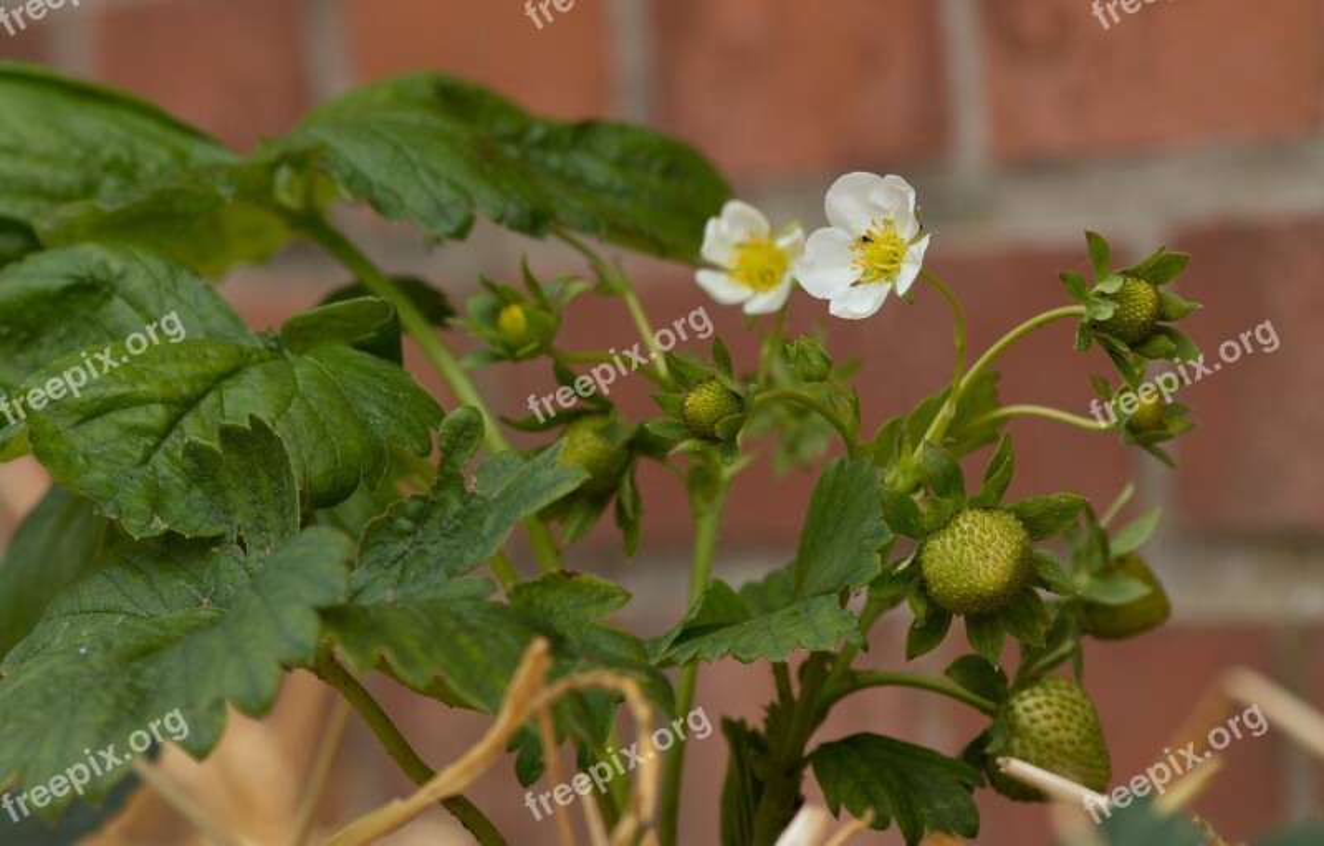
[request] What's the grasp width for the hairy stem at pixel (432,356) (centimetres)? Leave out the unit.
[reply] 0.4
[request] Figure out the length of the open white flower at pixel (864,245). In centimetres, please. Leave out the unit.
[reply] 2.4
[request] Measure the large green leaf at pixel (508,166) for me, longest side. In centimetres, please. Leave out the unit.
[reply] 8.3
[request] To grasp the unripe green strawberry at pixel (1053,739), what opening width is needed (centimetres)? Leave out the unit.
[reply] 2.0
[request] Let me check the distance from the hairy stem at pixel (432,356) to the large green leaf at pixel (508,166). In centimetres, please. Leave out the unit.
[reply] 3.9
